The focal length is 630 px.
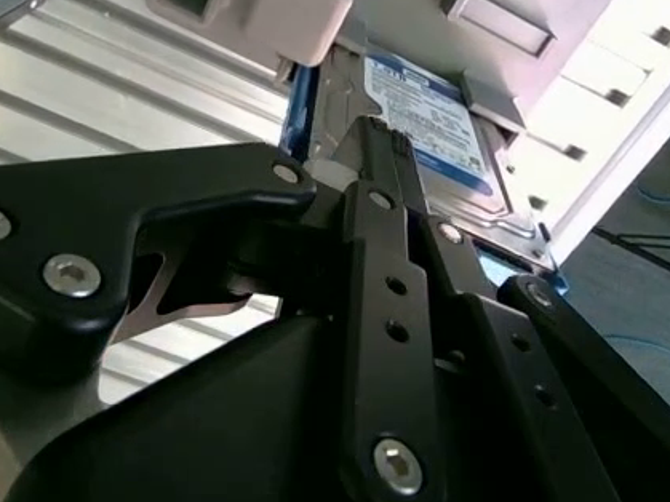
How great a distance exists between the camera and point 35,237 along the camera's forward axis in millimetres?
76

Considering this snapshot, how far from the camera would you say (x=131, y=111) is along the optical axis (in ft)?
1.202

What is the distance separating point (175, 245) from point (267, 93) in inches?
10.83

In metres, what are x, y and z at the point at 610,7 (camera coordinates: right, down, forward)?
(0.145, -0.128, 0.322)

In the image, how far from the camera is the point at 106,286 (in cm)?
7.5

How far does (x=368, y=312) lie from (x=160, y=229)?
0.032 meters

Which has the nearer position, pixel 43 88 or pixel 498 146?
pixel 498 146

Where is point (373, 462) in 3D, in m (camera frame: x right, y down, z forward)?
(0.004, 0.021, 0.066)

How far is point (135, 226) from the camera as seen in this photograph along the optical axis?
0.086 meters

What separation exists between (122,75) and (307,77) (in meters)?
0.140

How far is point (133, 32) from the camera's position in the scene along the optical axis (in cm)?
33.8

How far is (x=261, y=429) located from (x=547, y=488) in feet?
0.105

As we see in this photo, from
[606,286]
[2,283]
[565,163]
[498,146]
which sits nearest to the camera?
[2,283]

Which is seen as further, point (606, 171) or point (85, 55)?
point (606, 171)

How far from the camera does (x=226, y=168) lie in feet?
0.348

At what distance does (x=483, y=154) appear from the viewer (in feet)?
0.918

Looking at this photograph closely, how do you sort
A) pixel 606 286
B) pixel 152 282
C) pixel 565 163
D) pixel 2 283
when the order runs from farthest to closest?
pixel 606 286, pixel 565 163, pixel 152 282, pixel 2 283

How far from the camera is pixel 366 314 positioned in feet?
0.281

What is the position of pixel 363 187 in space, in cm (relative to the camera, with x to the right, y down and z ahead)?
(0.5, -1.2, 12.1)

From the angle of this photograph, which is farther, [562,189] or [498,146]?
[562,189]

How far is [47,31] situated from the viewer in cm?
33.9

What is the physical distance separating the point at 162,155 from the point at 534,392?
66 mm

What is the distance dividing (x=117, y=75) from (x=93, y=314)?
317 mm
